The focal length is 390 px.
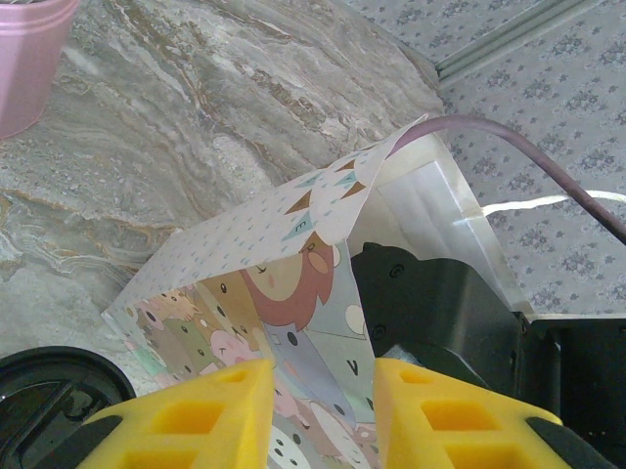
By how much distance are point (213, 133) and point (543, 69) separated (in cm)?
68.0

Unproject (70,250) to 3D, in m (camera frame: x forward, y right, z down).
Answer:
(0.303, -0.197, 0.012)

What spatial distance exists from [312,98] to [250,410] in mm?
521

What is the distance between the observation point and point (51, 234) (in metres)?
0.297

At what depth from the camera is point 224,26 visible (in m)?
0.459

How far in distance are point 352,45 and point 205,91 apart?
321mm

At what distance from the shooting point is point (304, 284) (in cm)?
14.2

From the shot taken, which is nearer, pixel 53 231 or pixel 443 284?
pixel 443 284

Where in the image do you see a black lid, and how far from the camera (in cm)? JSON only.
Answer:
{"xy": [40, 397], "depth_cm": 18.0}

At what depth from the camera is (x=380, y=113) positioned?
2.118 ft

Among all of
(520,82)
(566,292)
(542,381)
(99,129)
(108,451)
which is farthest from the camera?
(520,82)

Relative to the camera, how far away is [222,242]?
213 mm

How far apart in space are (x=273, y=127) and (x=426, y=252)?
1.026ft

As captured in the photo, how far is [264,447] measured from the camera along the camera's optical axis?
83mm

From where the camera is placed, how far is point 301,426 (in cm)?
19.0

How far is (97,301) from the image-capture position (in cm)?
30.9

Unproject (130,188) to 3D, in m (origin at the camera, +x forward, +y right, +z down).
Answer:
(0.345, -0.169, -0.043)

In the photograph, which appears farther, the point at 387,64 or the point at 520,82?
the point at 520,82
